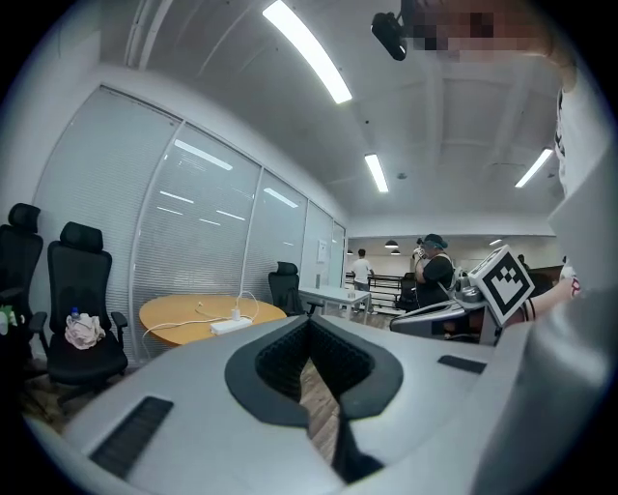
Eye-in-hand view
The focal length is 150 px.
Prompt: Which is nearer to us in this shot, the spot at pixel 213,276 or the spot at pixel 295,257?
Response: The spot at pixel 213,276

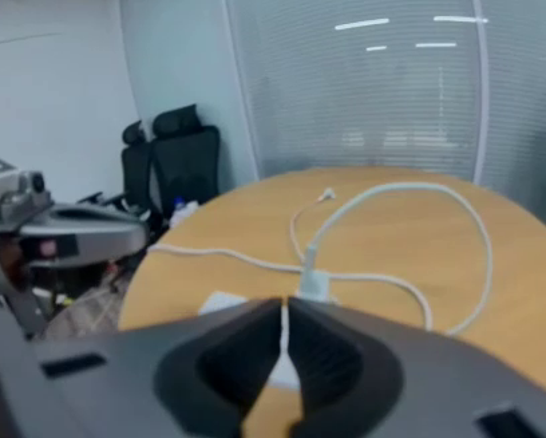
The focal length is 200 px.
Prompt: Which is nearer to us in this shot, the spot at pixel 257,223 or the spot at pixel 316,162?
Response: The spot at pixel 257,223

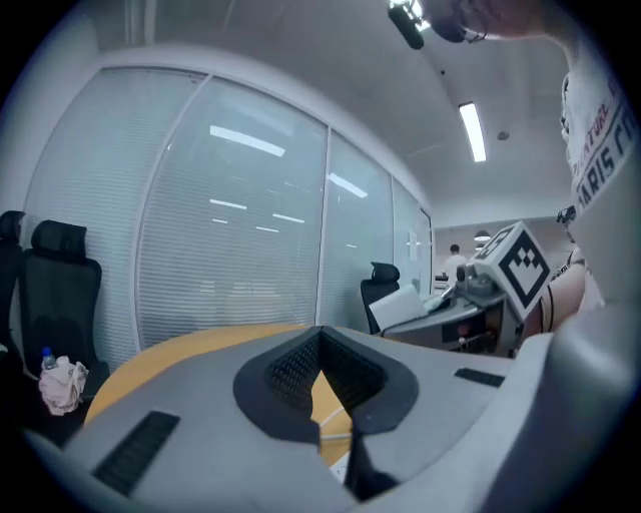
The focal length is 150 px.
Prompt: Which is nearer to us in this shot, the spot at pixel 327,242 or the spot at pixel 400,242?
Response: The spot at pixel 327,242

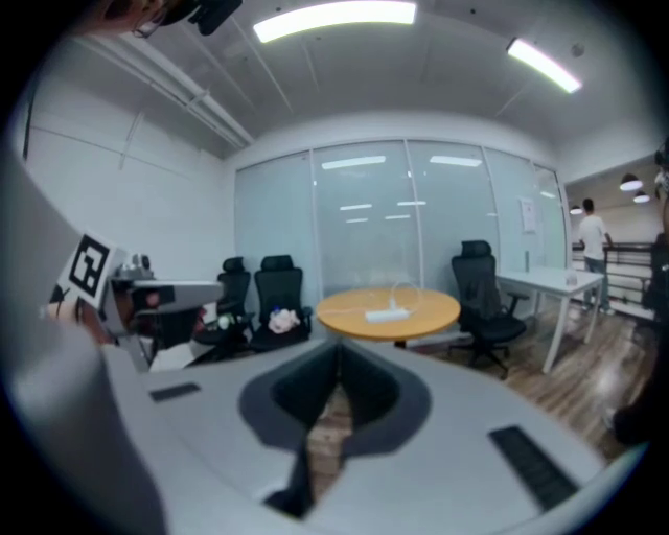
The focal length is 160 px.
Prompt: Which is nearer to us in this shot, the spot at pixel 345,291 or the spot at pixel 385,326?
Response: The spot at pixel 385,326

